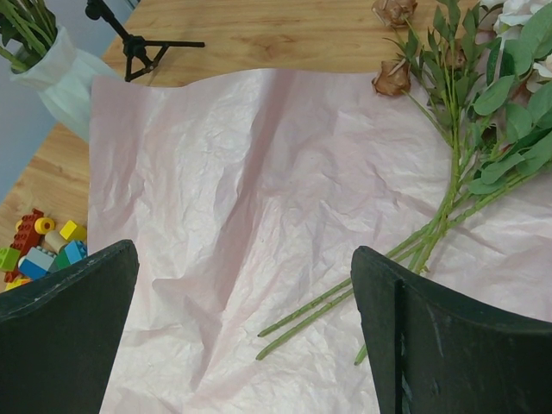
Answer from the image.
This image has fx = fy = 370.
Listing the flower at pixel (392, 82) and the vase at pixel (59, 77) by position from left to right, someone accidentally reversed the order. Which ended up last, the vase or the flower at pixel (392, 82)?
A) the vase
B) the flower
A) the vase
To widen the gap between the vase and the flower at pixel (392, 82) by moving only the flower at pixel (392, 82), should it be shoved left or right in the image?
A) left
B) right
B) right
